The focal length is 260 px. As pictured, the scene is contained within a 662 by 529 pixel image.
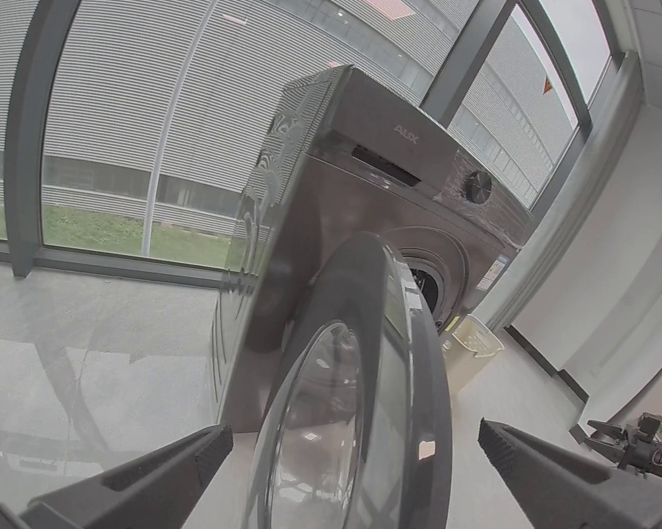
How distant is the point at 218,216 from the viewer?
1.065m

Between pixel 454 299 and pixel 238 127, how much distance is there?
92.9 centimetres

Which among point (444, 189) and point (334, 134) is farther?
point (444, 189)

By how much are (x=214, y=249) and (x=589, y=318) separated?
9.848ft

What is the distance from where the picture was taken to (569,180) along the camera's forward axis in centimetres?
155.3

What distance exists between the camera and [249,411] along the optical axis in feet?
1.882

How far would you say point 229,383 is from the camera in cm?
49.9

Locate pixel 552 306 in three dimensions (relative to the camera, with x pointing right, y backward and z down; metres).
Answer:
(2.158, -2.040, 0.364)

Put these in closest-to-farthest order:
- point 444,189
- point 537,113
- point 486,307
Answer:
point 444,189, point 537,113, point 486,307

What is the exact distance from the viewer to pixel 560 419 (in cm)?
131.0

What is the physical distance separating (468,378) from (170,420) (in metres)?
1.211

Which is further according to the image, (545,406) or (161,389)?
(545,406)

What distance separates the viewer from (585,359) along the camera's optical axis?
177.2 cm

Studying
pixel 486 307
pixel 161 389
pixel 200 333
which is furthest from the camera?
pixel 486 307

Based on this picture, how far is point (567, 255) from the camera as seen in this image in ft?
6.450

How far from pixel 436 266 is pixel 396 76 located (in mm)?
943

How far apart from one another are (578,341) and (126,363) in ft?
10.472

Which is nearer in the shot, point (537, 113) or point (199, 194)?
point (199, 194)

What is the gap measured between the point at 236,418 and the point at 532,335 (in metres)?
2.804

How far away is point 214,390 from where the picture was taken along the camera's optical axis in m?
0.662

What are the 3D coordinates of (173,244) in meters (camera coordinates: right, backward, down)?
(-0.671, -1.047, -0.097)

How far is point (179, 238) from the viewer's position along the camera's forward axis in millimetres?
1046

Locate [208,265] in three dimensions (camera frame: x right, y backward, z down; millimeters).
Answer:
(-562, -1159, -5)
